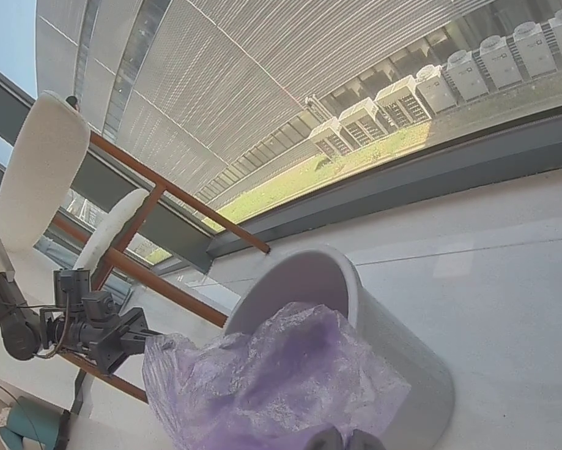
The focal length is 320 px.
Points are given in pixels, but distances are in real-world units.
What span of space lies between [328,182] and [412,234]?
0.333 meters

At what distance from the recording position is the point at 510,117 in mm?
459

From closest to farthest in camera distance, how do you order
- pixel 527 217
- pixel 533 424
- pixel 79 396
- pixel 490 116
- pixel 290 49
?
1. pixel 533 424
2. pixel 527 217
3. pixel 490 116
4. pixel 290 49
5. pixel 79 396

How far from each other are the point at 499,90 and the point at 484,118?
2.47 inches

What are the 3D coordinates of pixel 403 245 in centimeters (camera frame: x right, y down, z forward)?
(23.1, 3.6, 57.4)

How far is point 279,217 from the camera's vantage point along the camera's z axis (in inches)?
39.01

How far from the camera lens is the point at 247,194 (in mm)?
1096

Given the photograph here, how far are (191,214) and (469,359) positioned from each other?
126.8 cm

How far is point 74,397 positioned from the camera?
270.6 centimetres

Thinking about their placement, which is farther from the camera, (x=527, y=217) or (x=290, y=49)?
(x=290, y=49)

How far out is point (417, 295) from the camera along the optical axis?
18.79 inches

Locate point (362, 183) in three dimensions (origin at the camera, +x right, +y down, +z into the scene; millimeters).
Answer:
(187, -100, 734)

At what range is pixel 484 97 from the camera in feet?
1.532

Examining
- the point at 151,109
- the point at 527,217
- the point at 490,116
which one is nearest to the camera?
the point at 527,217

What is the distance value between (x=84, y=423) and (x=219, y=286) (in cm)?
216.4

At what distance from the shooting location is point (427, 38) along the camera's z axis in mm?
447

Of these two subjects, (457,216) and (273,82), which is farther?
(273,82)

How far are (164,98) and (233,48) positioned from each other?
32.0cm

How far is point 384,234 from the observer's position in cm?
63.6

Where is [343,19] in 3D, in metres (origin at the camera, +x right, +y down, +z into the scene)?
(0.092, -0.351, 0.495)

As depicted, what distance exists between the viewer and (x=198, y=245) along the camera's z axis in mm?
1421

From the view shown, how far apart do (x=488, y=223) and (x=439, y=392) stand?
29.4 cm

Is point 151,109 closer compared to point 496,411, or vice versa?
point 496,411
